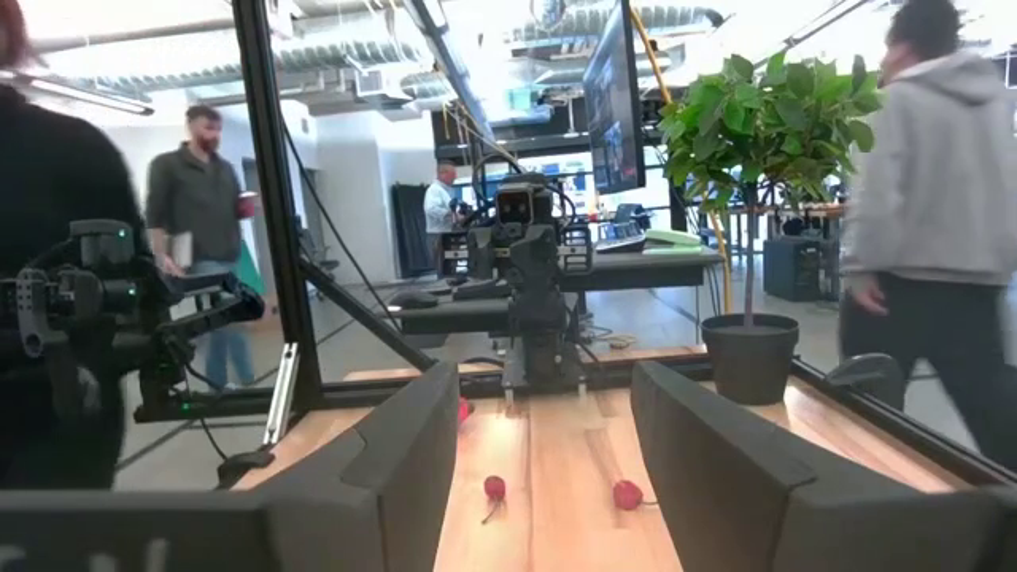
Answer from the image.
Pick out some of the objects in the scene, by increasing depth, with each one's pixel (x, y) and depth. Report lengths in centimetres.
- red cherry: [628, 496]; 46.7 cm
- red cherry: [494, 486]; 49.6 cm
- potted green plant: [744, 134]; 55.0 cm
- black desk: [622, 270]; 105.4 cm
- black monitor: [612, 105]; 112.4 cm

